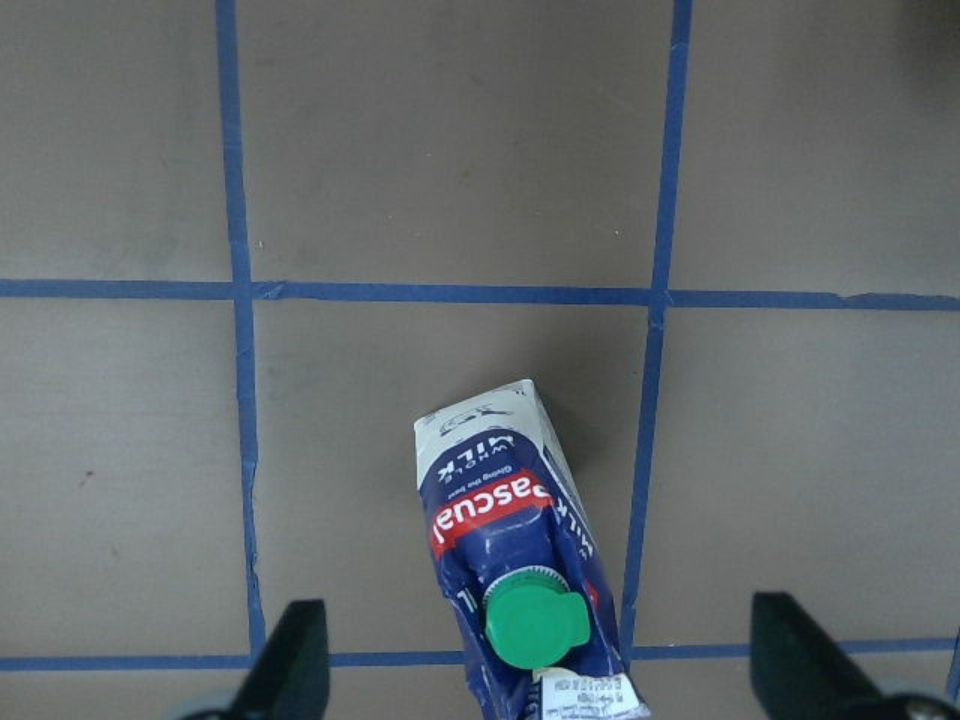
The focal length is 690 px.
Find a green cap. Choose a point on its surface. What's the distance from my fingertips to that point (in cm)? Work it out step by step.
Where the fingertips would meet: pixel (535, 616), depth ≈ 16.0 cm
Green cap: pixel (528, 623), depth ≈ 23.5 cm
Forward = object depth - fingertip depth = 23.5 - 16.0 = 7.5 cm
Right of the fingertips ≈ 0.3 cm
Down from the fingertips ≈ 3.1 cm
Total distance = √(forward² + right² + down²) = √(7.5² + 0.3² + 3.1²) = 8.1 cm
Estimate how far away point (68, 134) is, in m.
0.362
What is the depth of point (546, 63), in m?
0.370
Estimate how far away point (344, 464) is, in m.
0.418
